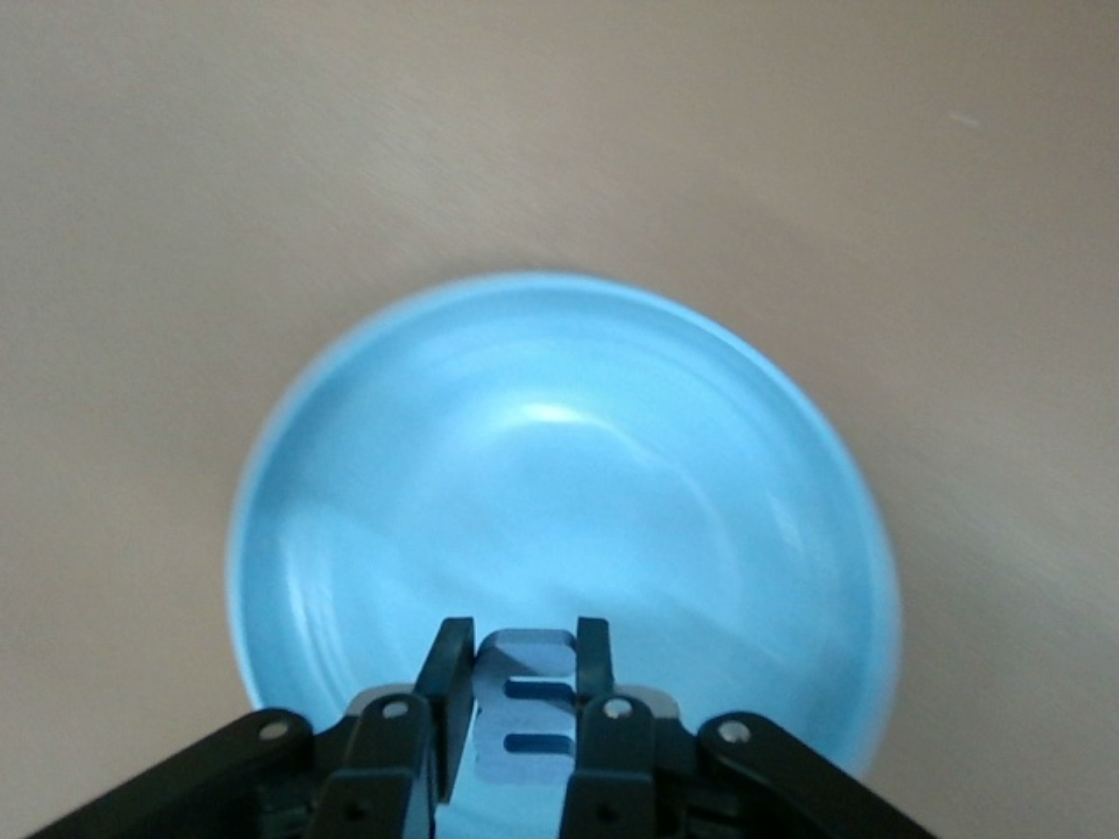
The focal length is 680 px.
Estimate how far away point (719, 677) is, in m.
0.212
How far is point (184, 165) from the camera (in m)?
0.224
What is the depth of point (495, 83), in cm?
20.8
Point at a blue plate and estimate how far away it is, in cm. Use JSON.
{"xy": [521, 450], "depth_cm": 21.4}
